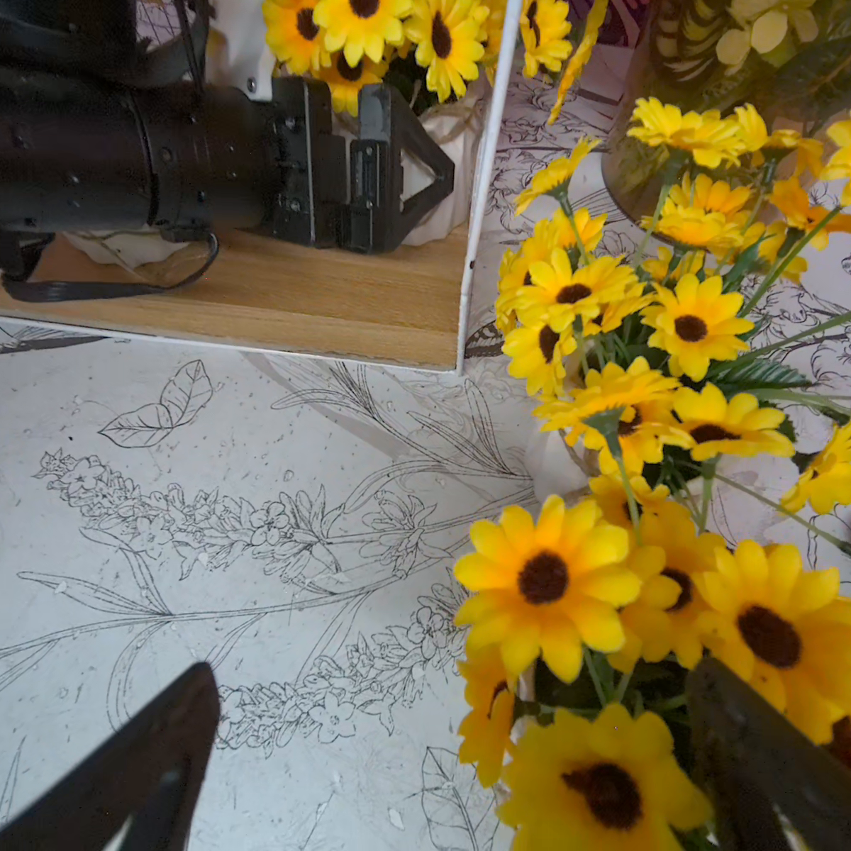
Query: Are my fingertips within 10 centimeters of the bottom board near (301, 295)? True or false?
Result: False
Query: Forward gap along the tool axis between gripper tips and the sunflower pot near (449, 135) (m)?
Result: Approx. 0.247 meters
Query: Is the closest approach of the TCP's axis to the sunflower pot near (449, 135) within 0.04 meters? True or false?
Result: False
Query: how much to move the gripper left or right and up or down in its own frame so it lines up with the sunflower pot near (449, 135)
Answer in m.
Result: Left 0.006 meters / up 0.100 meters
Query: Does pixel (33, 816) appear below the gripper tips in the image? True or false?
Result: True
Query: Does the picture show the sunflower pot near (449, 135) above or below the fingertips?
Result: Above
